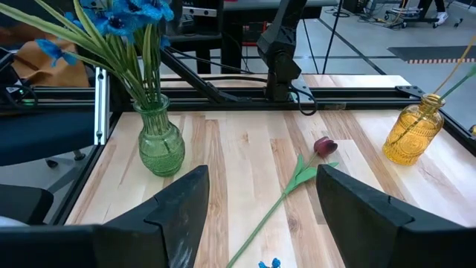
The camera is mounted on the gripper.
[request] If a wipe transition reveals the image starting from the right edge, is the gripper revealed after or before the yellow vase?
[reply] after
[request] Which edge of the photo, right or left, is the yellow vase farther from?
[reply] left
